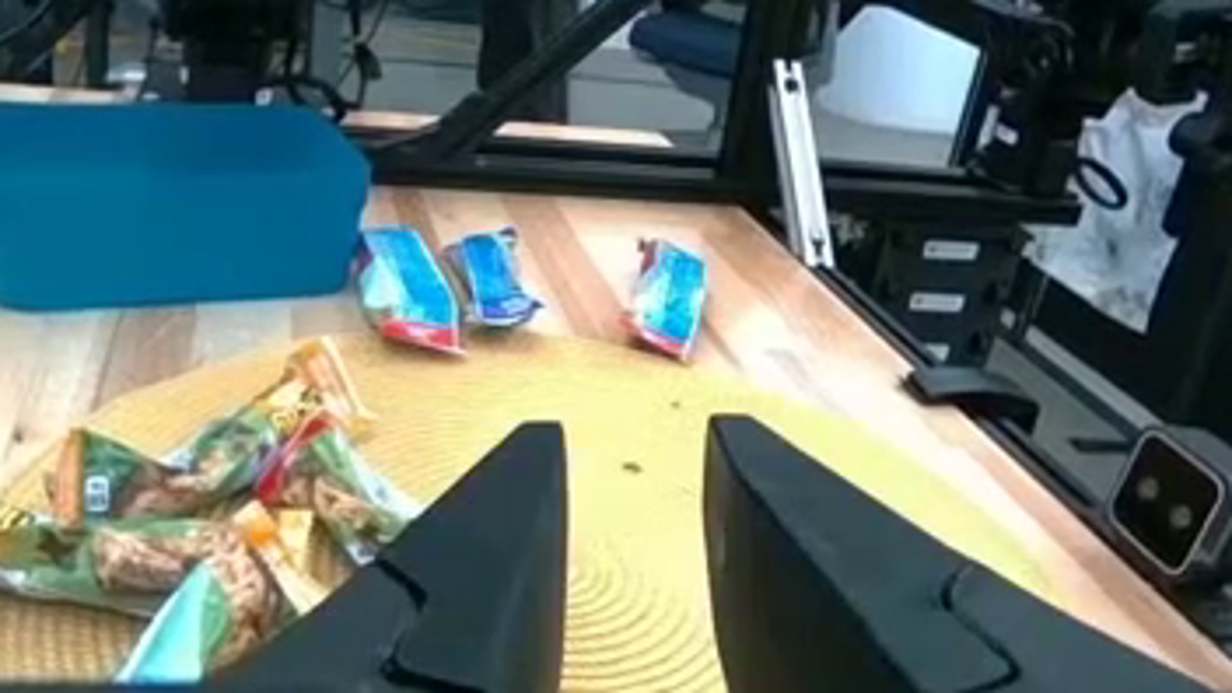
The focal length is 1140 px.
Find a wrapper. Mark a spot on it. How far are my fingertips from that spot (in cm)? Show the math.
Where the fingertips would meet: at (645, 476), depth ≈ 11.0 cm
Wrapper: at (411, 306), depth ≈ 53.3 cm
Forward = object depth - fingertip depth = 53.3 - 11.0 = 42.3 cm
Right of the fingertips ≈ -7.0 cm
Down from the fingertips ≈ -0.6 cm
Distance = √(forward² + right² + down²) = √(42.3² + (-7.0)² + (-0.6)²) = 42.9 cm
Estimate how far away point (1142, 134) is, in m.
2.535
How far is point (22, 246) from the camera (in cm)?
50.7
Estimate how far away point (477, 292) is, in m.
0.569
